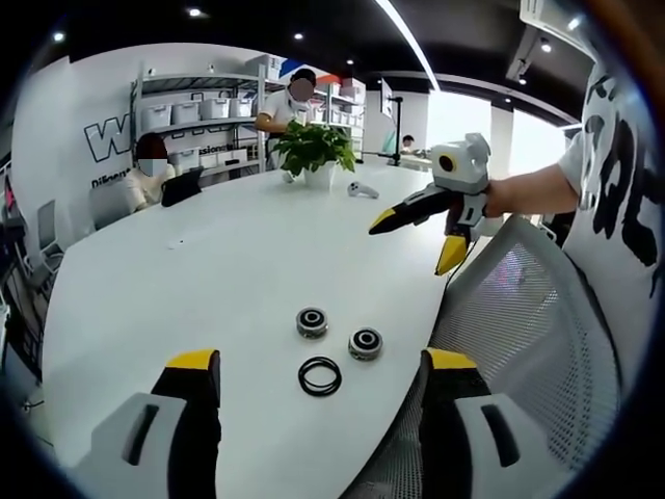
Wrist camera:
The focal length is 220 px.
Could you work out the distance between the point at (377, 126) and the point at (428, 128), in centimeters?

126.2 centimeters

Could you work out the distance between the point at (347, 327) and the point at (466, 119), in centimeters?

566.6 centimeters

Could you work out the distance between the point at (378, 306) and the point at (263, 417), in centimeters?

23.1 centimeters

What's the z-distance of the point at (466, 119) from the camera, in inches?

145.5 inches

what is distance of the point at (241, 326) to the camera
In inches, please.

11.1 inches

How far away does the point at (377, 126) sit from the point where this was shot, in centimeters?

466.1 centimeters

